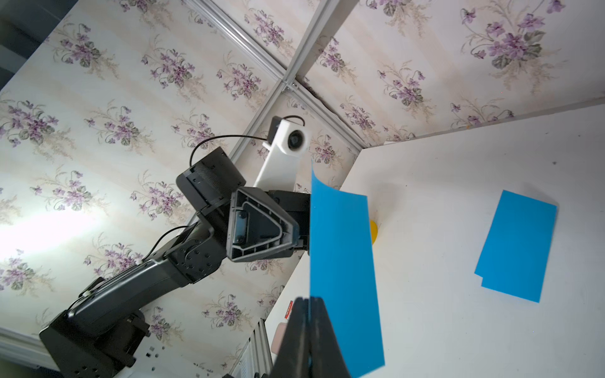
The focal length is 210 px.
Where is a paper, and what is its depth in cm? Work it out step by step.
Pixel: (511, 265)
Endpoints: (505, 292), (532, 198)
Span in the image = sqrt((532 - 505)**2 + (292 - 198)**2) = 98 px
Real span ~ 12.2 cm
Distance = focal length * real span / span in the image = 210 * 12.2 / 98 = 26.1 cm
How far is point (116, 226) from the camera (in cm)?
63.9
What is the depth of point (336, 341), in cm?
6.6
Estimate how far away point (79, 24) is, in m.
0.583
